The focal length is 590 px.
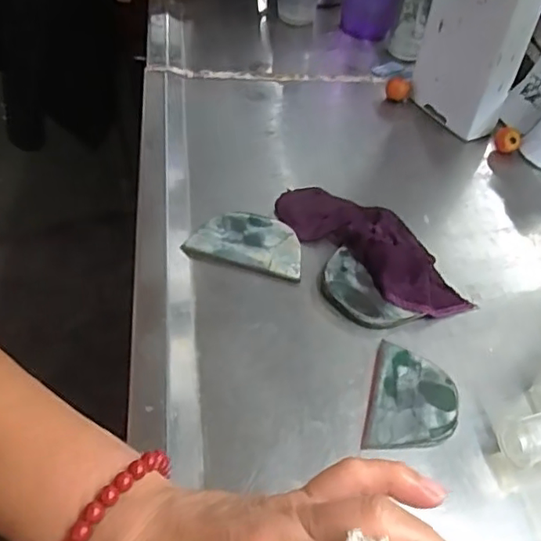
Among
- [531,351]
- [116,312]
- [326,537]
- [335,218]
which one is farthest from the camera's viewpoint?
[116,312]

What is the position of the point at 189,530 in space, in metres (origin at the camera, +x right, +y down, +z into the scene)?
(-0.030, 0.096, 0.227)

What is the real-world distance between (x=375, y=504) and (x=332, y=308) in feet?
0.84

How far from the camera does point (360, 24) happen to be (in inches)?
32.79

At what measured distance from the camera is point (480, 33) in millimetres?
571

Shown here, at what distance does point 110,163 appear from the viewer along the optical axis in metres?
1.48

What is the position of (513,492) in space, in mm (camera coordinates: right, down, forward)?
(164, 149, 399)

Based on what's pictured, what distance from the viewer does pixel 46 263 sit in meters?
1.28

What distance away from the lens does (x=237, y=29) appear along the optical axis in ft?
2.70

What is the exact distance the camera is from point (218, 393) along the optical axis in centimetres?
39.4

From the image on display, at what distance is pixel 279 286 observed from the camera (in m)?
0.47

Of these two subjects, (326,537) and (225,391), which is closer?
(326,537)

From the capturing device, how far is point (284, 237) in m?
0.50

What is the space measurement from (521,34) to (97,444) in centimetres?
53.8

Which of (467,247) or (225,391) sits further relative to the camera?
(467,247)

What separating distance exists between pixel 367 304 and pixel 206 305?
0.404ft

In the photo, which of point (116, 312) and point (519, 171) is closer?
point (519, 171)

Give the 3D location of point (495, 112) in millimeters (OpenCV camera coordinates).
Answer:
(243, -171, 616)

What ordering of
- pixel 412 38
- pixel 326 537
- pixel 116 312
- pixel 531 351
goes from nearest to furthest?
pixel 326 537
pixel 531 351
pixel 412 38
pixel 116 312

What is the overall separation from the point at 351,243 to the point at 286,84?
0.950ft

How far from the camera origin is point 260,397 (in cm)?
39.6

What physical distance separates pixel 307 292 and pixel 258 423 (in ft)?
0.40

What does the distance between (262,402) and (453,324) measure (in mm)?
172
